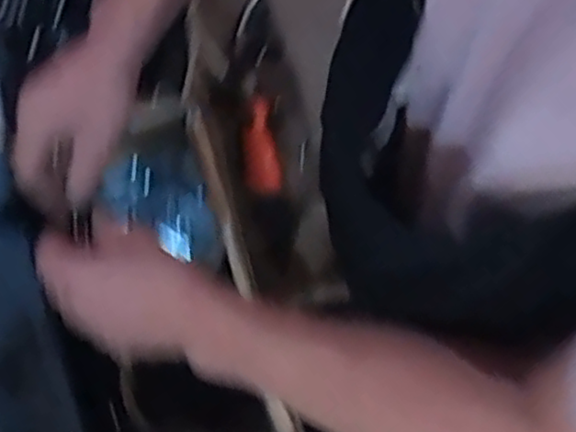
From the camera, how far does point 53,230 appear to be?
0.588 meters

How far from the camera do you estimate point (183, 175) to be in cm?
78.2

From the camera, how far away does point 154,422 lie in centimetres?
73.5

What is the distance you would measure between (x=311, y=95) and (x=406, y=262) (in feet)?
1.833

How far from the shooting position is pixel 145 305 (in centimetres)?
52.3

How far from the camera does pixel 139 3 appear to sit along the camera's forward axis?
559 mm

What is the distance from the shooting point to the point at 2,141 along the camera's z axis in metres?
0.787

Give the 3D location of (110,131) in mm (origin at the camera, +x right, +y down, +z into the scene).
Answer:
(-141, -67, 581)

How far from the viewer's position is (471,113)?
378 millimetres

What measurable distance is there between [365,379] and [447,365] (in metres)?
0.052

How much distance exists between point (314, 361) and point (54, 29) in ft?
1.826

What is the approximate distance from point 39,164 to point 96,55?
97mm

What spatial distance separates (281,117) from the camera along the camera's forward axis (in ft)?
3.151

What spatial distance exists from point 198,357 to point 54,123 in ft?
0.695

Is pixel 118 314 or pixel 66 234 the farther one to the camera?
pixel 66 234

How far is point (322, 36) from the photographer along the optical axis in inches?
38.20

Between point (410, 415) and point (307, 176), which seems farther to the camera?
point (307, 176)

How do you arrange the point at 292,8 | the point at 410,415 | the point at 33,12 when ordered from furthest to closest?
1. the point at 292,8
2. the point at 33,12
3. the point at 410,415

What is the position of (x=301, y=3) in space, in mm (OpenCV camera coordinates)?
(18, -278, 960)

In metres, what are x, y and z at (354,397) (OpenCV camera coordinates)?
(0.041, 0.113, 0.461)

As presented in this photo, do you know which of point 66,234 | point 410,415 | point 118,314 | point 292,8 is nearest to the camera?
point 410,415

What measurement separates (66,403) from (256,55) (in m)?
0.511

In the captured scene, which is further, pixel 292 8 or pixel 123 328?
pixel 292 8
